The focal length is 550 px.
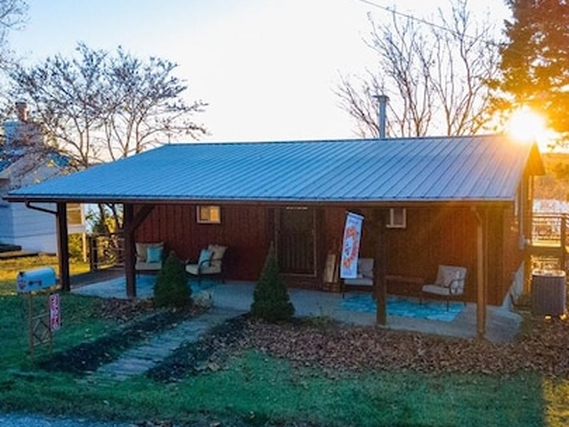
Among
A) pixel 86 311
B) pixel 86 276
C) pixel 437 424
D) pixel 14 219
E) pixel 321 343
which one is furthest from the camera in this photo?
pixel 14 219

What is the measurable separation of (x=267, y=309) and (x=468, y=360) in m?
3.59

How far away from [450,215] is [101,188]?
756 cm

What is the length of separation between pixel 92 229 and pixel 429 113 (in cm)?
1604

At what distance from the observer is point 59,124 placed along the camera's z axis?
72.7 ft

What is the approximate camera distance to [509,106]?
17.9 metres

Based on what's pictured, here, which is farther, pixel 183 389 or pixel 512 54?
pixel 512 54

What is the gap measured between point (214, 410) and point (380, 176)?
6137 mm

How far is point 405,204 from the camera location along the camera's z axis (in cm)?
894

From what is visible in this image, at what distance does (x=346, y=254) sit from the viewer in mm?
9325

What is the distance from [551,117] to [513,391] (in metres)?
12.2

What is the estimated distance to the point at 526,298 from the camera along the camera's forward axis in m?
12.8

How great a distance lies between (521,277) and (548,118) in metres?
5.38

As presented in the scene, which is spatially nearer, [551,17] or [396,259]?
[396,259]

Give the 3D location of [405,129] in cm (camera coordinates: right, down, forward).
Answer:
(585, -403, 2662)

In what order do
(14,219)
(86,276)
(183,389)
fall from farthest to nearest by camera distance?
(14,219), (86,276), (183,389)

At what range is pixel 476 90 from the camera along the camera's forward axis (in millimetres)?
24703

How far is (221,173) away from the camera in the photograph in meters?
12.7

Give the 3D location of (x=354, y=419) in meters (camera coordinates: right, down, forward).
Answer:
(0.72, 2.09, 5.57)

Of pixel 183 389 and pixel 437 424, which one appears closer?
pixel 437 424

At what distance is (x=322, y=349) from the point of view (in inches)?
329

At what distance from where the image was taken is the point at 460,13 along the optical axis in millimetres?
24879

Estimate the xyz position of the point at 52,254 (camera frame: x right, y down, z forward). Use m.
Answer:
(-8.71, 1.57, 21.16)
